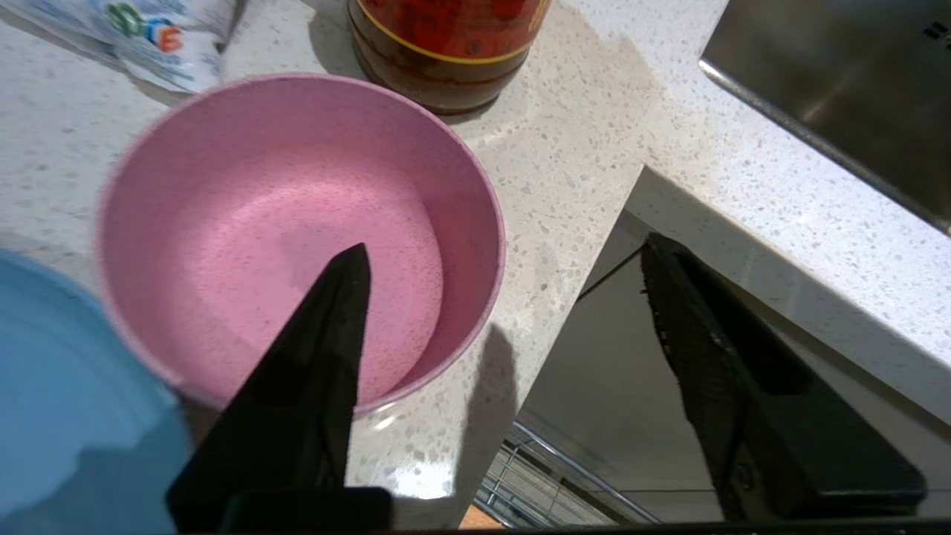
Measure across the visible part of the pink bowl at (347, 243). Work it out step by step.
True span ≈ 12.4 cm
Edges: (98, 235), (503, 248)
Apparent span = √((503 - 98)² + (248 - 235)²) = 405 px
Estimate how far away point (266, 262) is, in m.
0.188
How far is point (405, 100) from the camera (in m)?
0.180
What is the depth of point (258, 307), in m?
0.180
